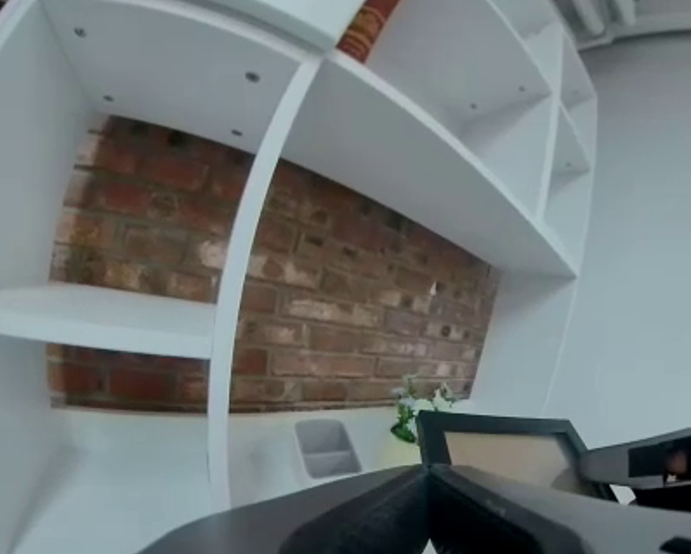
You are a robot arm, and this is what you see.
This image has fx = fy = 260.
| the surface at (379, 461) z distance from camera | 40.9 centimetres. |
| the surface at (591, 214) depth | 55.5 centimetres. |
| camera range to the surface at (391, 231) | 61.4 centimetres. |
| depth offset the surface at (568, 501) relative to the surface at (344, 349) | -53.2 centimetres. |
